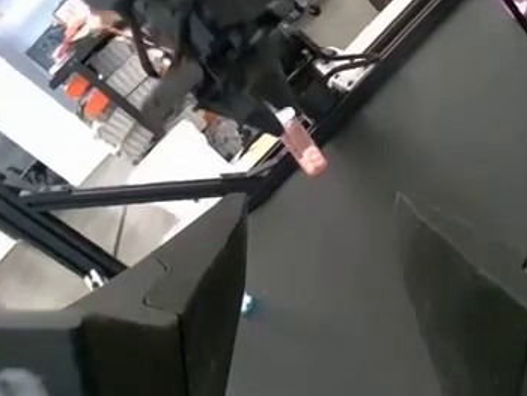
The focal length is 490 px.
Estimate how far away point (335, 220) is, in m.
0.492
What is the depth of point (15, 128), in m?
4.847
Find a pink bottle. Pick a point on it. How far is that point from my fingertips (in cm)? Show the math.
Where the fingertips would meet: at (320, 210), depth ≈ 10.9 cm
Pink bottle: at (303, 148), depth ≈ 42.0 cm
Forward = object depth − fingertip depth = 42.0 − 10.9 = 31.1 cm
Right of the fingertips ≈ 1.6 cm
Down from the fingertips ≈ -0.1 cm
Distance = √(forward² + right² + down²) = √(31.1² + 1.6² + (-0.1)²) = 31.1 cm
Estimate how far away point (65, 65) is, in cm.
244.0
